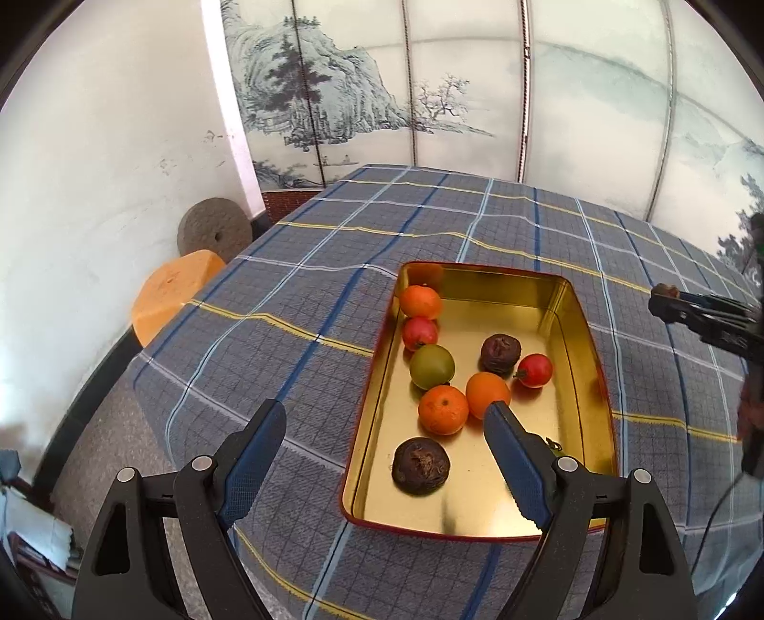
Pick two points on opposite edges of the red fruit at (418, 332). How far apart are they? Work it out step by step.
Real size ≈ 3.1 cm
Opposite edges: (402, 338), (436, 326)
Size in the image = √((436 − 402)² + (338 − 326)²) = 36 px
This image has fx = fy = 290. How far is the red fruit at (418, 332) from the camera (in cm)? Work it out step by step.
Depth = focal length × real size ÷ size in the image = 290 × 3.1 ÷ 36 = 25.0 cm
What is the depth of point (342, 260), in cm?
37.9
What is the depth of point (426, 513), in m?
0.169
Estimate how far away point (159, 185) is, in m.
1.014
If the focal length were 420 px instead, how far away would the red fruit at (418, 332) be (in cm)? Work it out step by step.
Depth = focal length × real size ÷ size in the image = 420 × 3.1 ÷ 36 = 36.2 cm
